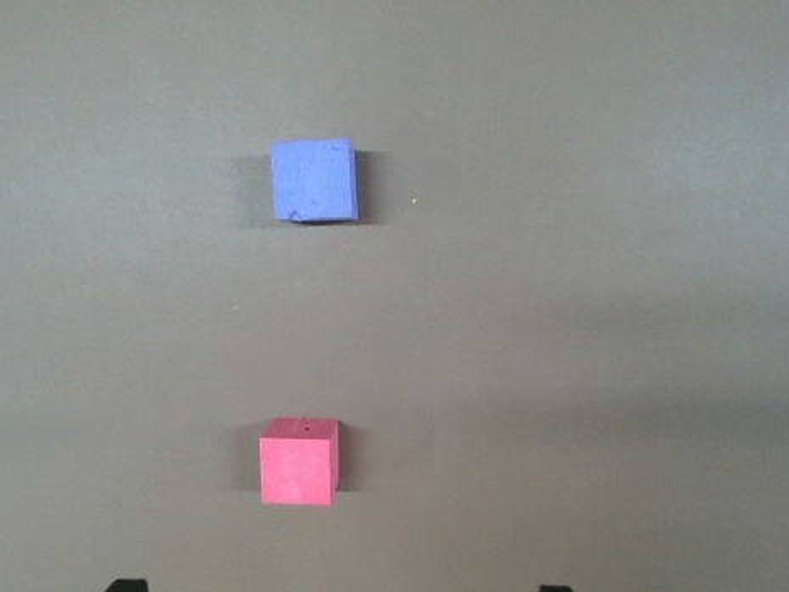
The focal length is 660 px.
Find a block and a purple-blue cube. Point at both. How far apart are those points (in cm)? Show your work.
Block: at (299, 446), depth: about 55.1 cm
Purple-blue cube: at (314, 175), depth: about 50.6 cm
Offset across the image: about 21.5 cm
Depth offset = 55.1 - 50.6 = 4.5 cm
Distance = sqrt(offset across the image^2 + depth offset^2) = sqrt(21.5^2 + 4.5^2) = 22.0 cm
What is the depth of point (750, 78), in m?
0.532
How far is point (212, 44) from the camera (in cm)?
54.3
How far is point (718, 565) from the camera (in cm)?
61.8
